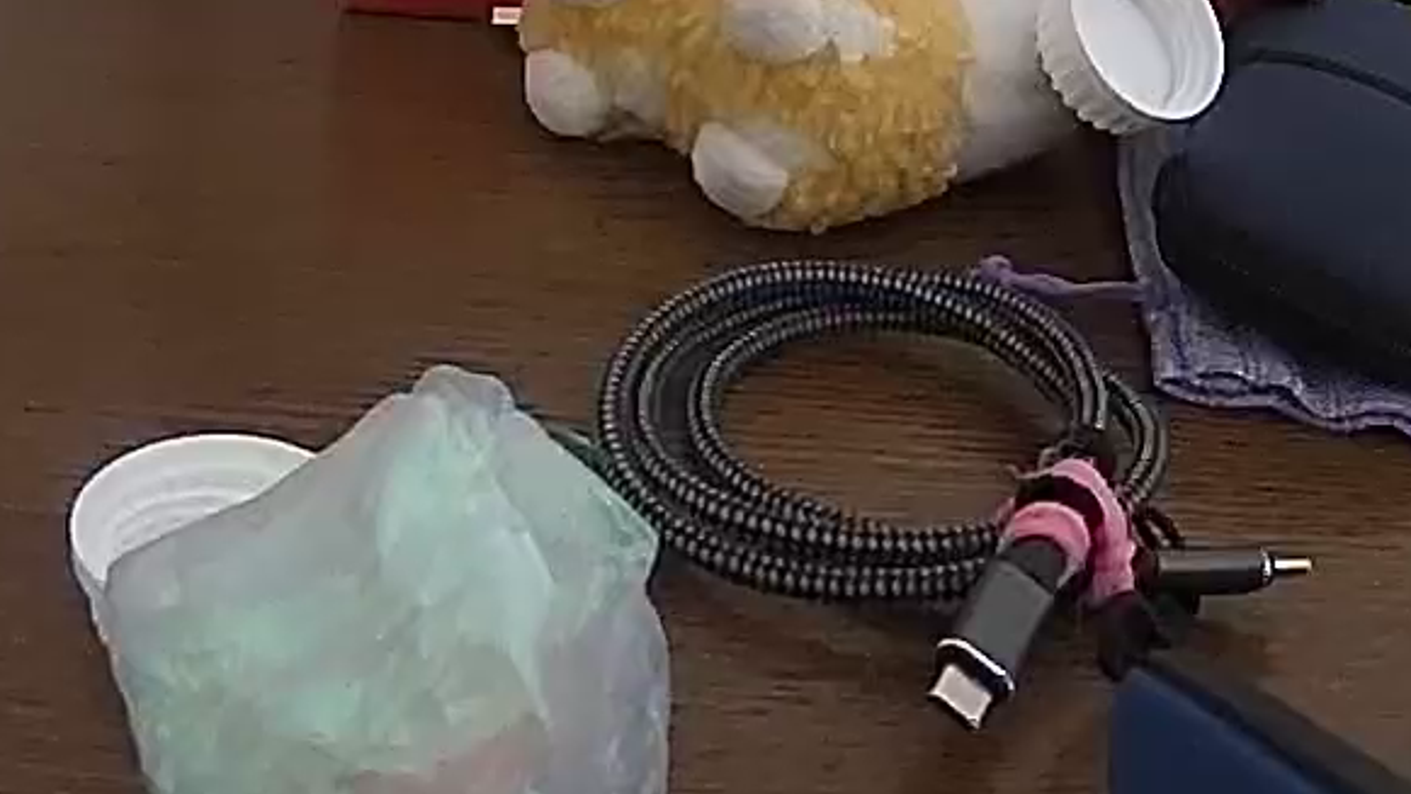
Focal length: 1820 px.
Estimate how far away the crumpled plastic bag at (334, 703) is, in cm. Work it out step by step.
True size ≈ 5.7 cm
Edge pixels: (142, 768), (651, 598)
Size in the image = √((651 − 142)² + (768 − 598)²) = 537 px
Distance from the camera = focal length × true size ÷ size in the image = 1820 × 5.7 ÷ 537 = 19.3 cm
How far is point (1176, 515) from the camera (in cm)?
29.3
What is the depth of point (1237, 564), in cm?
26.1
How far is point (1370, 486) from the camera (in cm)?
30.3
